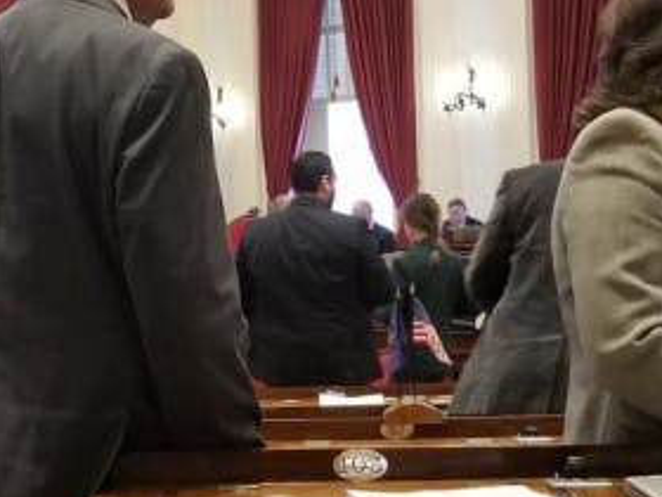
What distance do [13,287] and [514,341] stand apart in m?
2.12

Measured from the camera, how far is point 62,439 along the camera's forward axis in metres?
2.15

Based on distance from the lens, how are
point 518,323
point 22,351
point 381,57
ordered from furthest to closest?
point 381,57
point 518,323
point 22,351

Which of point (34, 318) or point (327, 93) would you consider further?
point (327, 93)

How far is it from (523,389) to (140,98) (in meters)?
2.07

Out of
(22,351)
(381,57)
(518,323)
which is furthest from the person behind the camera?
(381,57)

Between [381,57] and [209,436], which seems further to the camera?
[381,57]

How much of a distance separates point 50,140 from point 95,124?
69mm

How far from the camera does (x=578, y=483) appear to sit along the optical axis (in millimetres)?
2276

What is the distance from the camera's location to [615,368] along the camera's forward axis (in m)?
2.28

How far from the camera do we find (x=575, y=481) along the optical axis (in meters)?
2.30

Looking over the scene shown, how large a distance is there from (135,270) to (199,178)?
0.15 metres

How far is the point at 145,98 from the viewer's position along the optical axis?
2.14 meters

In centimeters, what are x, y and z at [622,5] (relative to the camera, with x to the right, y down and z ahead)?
(49, -41, 267)

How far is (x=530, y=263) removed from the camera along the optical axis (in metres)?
4.13

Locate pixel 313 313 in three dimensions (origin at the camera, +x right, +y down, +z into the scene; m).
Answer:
(-0.08, 0.27, 6.53)

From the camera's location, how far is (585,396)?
255cm

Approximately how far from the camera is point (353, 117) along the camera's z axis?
47.0ft

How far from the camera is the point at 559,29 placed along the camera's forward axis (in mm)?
12606

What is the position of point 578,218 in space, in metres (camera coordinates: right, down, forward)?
(0.37, -0.04, 2.39)

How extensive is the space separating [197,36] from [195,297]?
12630mm

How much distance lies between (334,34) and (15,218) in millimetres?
12214
